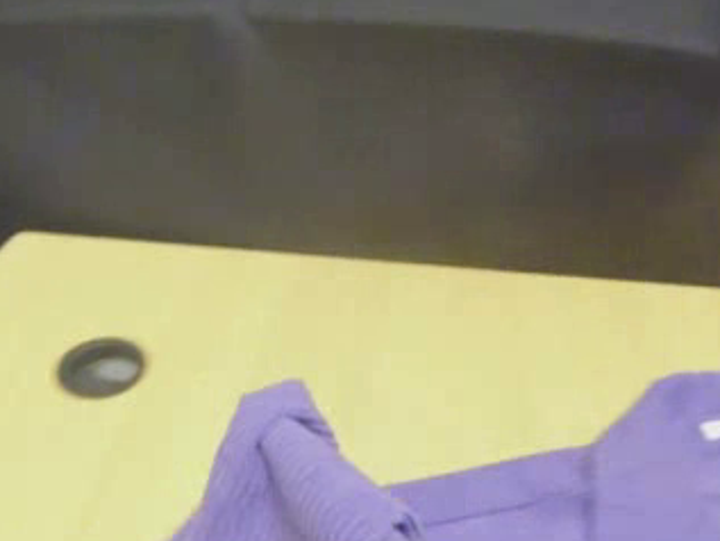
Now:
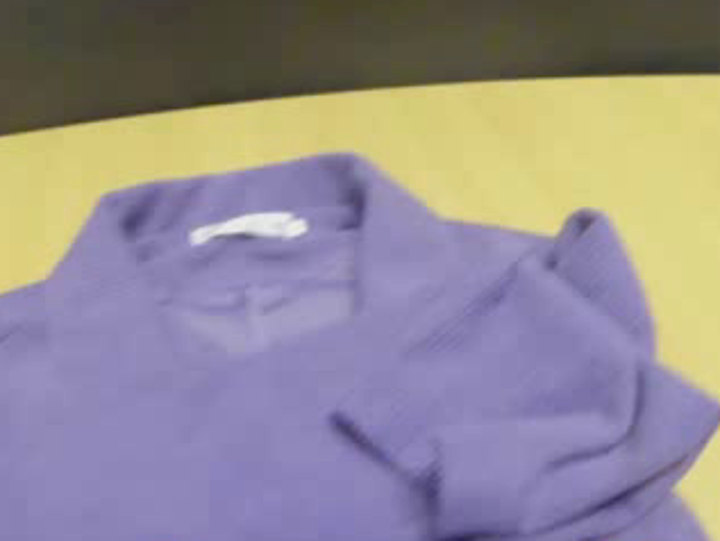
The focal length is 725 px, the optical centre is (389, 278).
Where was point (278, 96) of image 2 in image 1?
out of view
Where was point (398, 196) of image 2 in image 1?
out of view
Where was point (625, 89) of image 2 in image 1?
out of view
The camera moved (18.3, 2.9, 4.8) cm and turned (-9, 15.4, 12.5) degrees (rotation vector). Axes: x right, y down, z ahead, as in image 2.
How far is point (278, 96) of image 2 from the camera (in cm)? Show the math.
Same point in image 1: out of view, so can't triangulate
Depth by eye ≈ 51.4 cm
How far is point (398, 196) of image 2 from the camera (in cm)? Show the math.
Same point in image 1: out of view, so can't triangulate
Depth by eye ≈ 37.1 cm
